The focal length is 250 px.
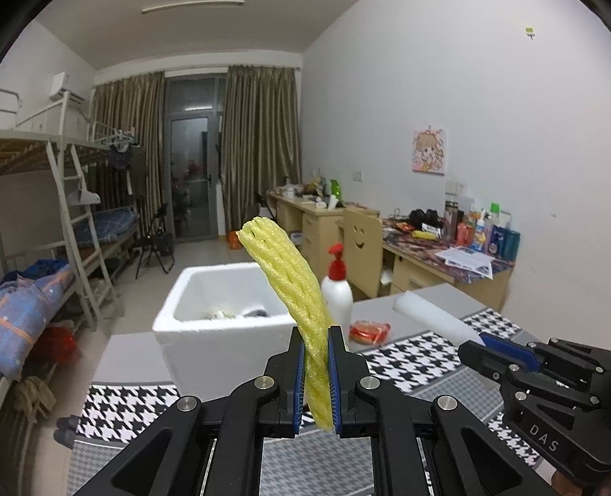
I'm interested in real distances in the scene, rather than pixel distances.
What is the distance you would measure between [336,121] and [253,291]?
2644 mm

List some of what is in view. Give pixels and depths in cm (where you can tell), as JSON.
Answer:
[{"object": "yellow foam net", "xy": [289, 278]}, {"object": "foam box", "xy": [199, 311], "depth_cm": 34.5}]

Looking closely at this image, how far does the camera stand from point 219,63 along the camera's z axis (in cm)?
285.8

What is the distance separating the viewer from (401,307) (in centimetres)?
17.3

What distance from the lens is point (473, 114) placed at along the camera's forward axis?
1.03 meters

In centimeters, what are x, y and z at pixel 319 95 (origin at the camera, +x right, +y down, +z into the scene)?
(16.0, -198.9, 285.1)

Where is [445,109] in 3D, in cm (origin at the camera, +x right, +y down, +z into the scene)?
(84.5, -87.5, 121.2)

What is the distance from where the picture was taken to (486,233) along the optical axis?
102.0 cm

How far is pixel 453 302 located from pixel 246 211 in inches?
121.36

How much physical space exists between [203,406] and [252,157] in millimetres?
3734

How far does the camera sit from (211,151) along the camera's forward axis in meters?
3.38

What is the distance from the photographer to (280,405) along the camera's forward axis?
0.213 feet

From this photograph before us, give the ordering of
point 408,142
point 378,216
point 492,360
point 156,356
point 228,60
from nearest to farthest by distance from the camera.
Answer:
point 492,360, point 156,356, point 408,142, point 378,216, point 228,60

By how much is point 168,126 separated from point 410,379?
13.184 ft

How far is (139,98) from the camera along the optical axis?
100.17 inches

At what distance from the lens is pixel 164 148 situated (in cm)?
305.9

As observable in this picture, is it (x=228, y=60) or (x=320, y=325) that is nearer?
(x=320, y=325)

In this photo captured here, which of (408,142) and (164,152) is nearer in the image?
(408,142)
